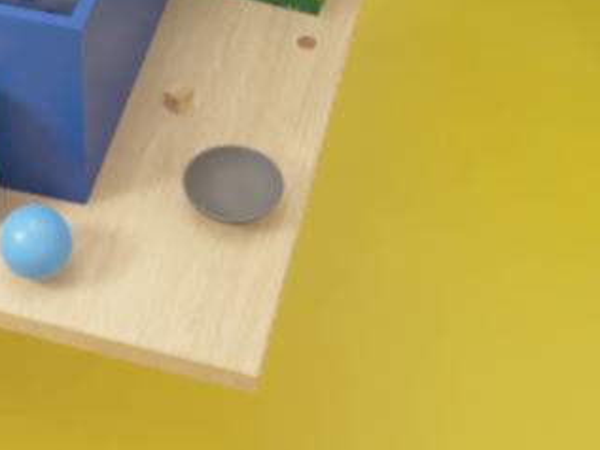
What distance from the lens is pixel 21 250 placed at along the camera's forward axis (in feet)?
3.28

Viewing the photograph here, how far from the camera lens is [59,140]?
1.05 metres

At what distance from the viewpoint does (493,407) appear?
1.88m

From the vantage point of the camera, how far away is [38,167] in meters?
1.08

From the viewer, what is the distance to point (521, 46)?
245.0cm

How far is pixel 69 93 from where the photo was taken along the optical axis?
1000 mm
